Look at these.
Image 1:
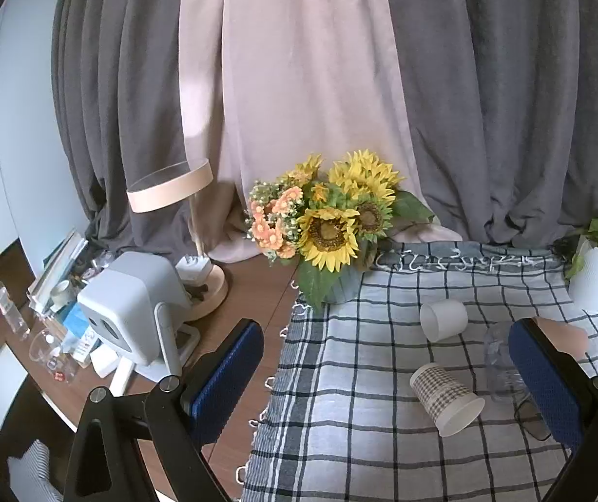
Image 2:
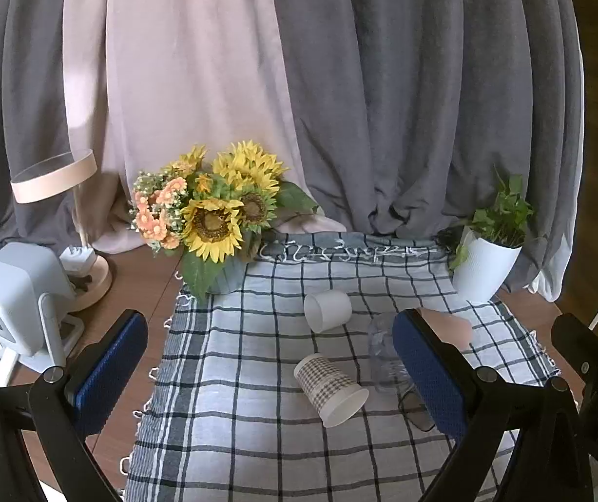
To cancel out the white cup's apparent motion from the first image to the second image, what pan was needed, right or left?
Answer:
left
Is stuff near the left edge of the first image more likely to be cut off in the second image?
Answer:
yes
